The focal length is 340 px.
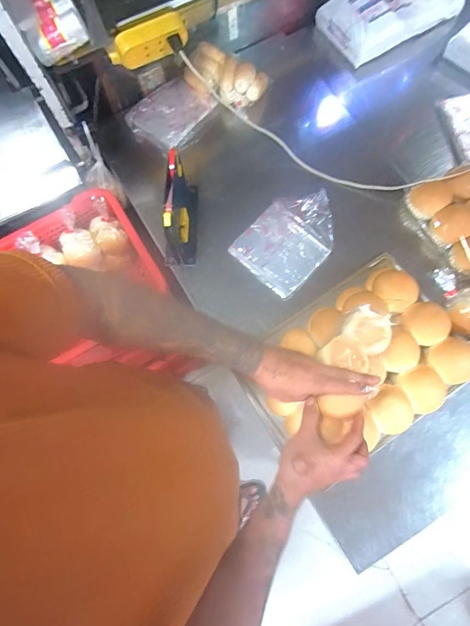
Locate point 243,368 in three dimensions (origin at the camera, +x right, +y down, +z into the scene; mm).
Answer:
(12, 79, 462)

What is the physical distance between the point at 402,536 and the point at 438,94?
1.077 m

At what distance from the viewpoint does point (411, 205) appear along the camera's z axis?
0.818 metres

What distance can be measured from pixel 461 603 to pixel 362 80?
5.914ft

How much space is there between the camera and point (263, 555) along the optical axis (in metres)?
0.380

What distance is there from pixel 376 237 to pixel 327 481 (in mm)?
607

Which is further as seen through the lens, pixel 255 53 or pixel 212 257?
pixel 255 53

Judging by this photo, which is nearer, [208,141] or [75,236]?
[75,236]

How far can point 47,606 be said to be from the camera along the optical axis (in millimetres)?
184

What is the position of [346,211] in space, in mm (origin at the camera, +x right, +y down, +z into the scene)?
(280, -245, 879)

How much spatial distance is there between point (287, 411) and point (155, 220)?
643mm

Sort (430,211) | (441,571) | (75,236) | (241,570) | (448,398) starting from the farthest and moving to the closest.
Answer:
(441,571)
(75,236)
(430,211)
(448,398)
(241,570)

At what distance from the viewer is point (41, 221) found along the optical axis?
89.4 centimetres

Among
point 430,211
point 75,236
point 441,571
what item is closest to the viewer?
point 430,211

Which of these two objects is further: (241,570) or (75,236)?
(75,236)

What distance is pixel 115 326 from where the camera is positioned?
1.305 feet

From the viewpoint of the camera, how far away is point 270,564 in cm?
37.6

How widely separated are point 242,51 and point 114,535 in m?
1.216

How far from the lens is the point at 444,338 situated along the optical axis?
660mm

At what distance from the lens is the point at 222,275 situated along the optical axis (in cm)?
83.3

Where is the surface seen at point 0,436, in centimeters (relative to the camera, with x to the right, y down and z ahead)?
(-15.1, 8.1, 21.8)

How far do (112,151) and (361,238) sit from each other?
667mm

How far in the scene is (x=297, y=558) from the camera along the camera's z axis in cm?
123.1
